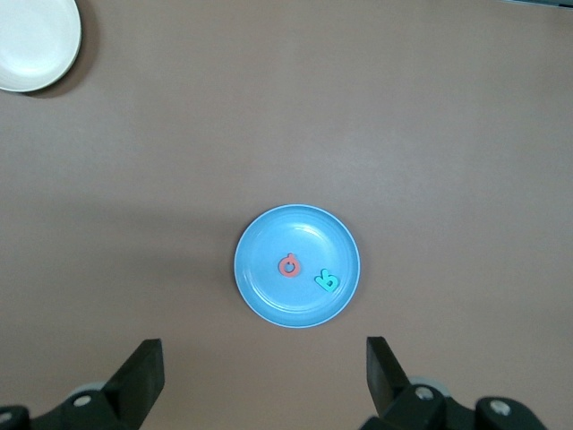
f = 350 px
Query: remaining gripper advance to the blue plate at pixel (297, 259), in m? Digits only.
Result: 0.392
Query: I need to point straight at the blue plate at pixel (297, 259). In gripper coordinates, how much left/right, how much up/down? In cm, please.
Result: right: 3.0; down: 5.5
